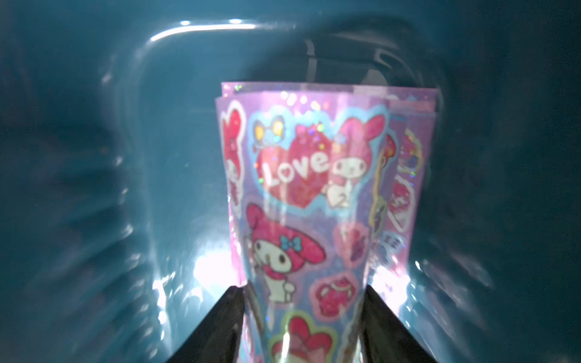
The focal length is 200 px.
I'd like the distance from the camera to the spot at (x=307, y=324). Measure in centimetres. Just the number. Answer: 7.0
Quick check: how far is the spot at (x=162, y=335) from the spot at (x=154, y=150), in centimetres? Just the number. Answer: 11.0
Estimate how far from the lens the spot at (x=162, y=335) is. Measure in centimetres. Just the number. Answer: 12.6
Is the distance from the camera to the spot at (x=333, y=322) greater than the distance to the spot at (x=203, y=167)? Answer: No.
